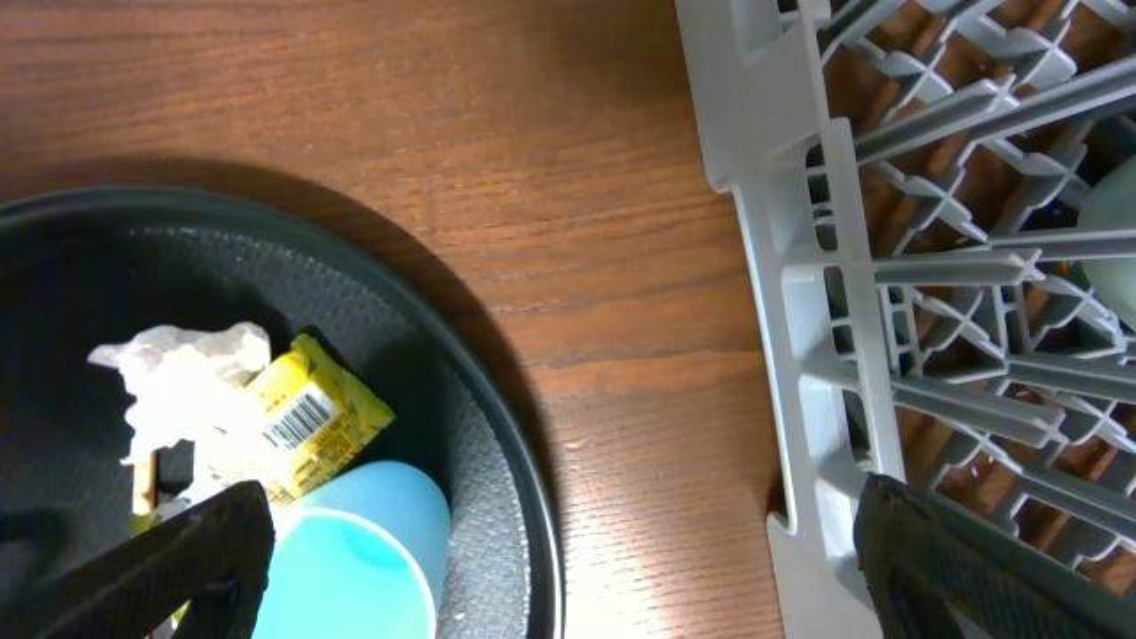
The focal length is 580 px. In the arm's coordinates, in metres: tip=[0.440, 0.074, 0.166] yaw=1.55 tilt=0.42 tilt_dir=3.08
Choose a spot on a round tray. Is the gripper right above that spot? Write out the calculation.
Round tray: pixel (128, 260)
Going straight down, the gripper lands at: (557, 387)
Error right in the picture ≈ -0.196 m
Error up in the picture ≈ 0.058 m
Picture right, in the arm's axes = (cos(yaw), sin(yaw)) = (cos(1.55), sin(1.55)) = (0.021, 1.000)
Picture up, in the arm's axes = (-sin(yaw), cos(yaw)) = (-1.000, 0.021)
Move = error right × picture right + error up × picture up = -0.196 × (0.021, 1.000) + 0.058 × (-1.000, 0.021) = (-0.062, -0.195) m
Target = tip + move = (0.440, 0.074) + (-0.062, -0.195) = (0.378, -0.121) m
Distance to move = √((-0.062)² + (-0.195)²) = 0.205 m
Lined up (within 0.02 m)? 0.205 ≥ 0.02, so no
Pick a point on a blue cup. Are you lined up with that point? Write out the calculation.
Blue cup: pixel (357, 570)
Going straight down, the gripper lands at: (557, 387)
Error right in the picture ≈ -0.089 m
Error up in the picture ≈ -0.081 m
Picture right, in the arm's axes = (cos(yaw), sin(yaw)) = (cos(1.55), sin(1.55)) = (0.021, 1.000)
Picture up, in the arm's axes = (-sin(yaw), cos(yaw)) = (-1.000, 0.021)
Move = error right × picture right + error up × picture up = -0.089 × (0.021, 1.000) + (-0.081) × (-1.000, 0.021) = (0.079, -0.091) m
Target = tip + move = (0.440, 0.074) + (0.079, -0.091) = (0.519, -0.017) m
Distance to move = √(0.079² + (-0.091)²) = 0.121 m
Lined up (within 0.02 m)? 0.121 ≥ 0.02, so no
